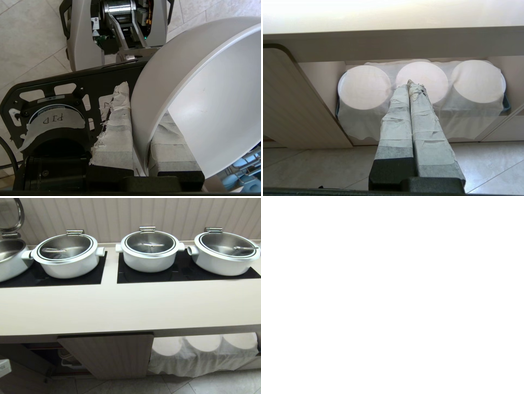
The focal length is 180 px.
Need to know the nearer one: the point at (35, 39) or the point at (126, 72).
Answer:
point at (126, 72)
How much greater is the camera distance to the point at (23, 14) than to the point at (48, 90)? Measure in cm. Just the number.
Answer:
65.7
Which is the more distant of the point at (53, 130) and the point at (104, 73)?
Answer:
point at (104, 73)
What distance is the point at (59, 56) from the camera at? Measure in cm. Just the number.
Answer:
113.8
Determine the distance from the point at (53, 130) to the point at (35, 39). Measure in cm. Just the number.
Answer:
101.7
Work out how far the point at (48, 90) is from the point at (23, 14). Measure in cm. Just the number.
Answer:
90.8
